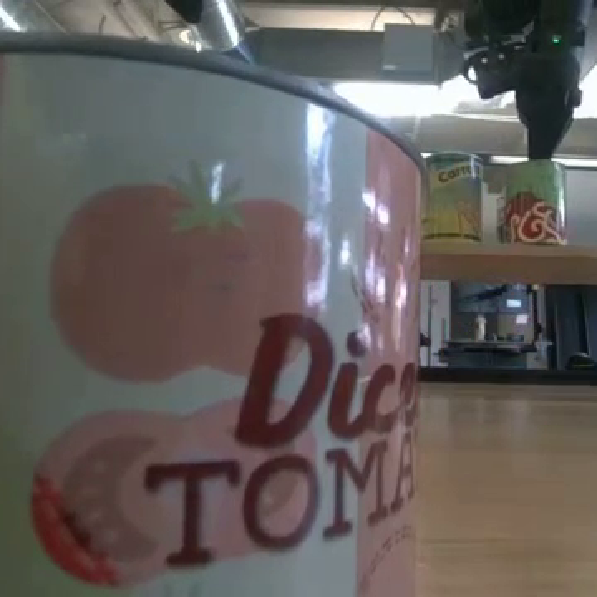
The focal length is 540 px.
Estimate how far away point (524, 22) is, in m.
0.607
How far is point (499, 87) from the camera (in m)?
0.605
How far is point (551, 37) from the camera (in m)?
0.551
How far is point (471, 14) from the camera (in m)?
0.602
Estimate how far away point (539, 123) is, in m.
0.569
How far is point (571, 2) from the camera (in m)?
0.545
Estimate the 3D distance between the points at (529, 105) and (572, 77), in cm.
6.8
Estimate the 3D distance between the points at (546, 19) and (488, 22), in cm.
7.1
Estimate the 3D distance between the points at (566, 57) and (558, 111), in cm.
7.3
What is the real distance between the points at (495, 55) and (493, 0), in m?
0.077
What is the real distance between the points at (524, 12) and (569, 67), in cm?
13.9
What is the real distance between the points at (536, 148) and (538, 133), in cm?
1.5
